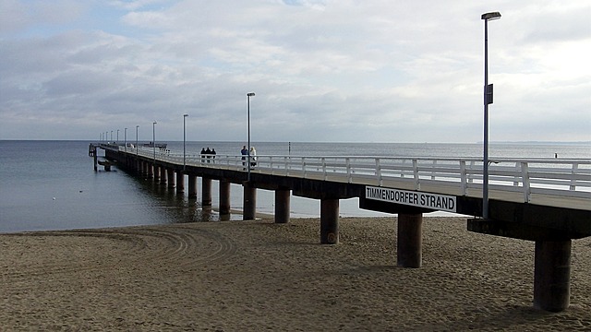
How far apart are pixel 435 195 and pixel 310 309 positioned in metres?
3.65

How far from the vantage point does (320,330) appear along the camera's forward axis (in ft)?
31.5

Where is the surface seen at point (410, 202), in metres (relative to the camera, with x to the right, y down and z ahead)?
(2.57, 0.81, 13.16)

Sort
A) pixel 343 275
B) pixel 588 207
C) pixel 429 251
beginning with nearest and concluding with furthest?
1. pixel 588 207
2. pixel 343 275
3. pixel 429 251

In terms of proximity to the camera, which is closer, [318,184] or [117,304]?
[117,304]

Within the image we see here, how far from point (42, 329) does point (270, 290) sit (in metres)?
4.49

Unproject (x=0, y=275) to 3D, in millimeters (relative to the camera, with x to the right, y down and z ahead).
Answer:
(-6782, 2516, 13555)

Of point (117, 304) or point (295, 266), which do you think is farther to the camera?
point (295, 266)

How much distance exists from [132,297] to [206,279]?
76.4 inches

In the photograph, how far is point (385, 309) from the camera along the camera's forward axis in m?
10.8

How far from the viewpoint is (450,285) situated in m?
12.6

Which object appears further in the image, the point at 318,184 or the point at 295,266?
the point at 318,184

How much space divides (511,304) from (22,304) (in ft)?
29.9

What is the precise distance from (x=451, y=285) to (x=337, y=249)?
16.2 feet

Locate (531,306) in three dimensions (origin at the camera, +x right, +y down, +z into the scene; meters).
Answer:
(4.33, 2.58, 10.81)

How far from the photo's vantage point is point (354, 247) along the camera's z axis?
57.4 feet

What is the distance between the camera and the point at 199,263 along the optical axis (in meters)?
14.9

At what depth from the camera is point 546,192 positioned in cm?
1041

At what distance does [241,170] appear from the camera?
27.2 metres

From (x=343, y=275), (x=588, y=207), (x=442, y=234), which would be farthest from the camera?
(x=442, y=234)

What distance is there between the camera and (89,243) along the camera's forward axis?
18.4 metres

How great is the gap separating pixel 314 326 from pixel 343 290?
8.23 feet

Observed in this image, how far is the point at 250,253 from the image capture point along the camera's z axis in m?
16.3
